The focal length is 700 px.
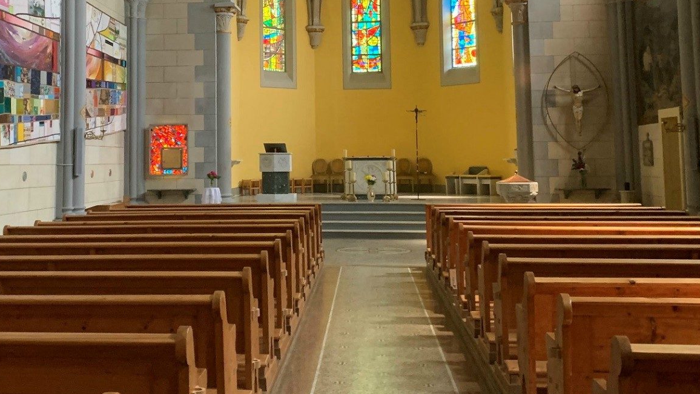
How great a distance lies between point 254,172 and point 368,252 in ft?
26.1

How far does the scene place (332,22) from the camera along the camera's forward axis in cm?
2027

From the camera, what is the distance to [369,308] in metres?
6.69

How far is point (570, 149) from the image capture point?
45.7ft

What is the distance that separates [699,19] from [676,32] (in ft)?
3.36

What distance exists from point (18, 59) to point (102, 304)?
7281mm

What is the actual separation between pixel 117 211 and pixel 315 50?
13.0 meters

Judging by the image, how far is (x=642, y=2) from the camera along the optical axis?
13.0m

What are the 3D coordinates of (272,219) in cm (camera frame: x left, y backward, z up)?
(76, -677, -22)

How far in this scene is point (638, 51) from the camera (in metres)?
13.2

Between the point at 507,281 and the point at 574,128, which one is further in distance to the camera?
the point at 574,128

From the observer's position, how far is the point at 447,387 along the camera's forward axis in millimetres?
4437

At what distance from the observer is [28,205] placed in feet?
30.9

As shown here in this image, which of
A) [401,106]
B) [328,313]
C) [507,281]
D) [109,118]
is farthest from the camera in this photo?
[401,106]

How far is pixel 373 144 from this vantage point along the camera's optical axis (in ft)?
66.5

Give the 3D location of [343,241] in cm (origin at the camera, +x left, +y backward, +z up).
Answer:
(14, -1254, -77)

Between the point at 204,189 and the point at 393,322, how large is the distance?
859 cm

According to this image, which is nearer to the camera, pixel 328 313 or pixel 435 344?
pixel 435 344

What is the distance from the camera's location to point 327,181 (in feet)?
64.6

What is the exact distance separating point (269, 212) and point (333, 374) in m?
3.44

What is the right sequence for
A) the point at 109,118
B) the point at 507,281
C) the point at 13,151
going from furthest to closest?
the point at 109,118
the point at 13,151
the point at 507,281

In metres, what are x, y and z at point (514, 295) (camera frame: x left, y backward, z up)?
(-0.89, -4.02, -0.53)
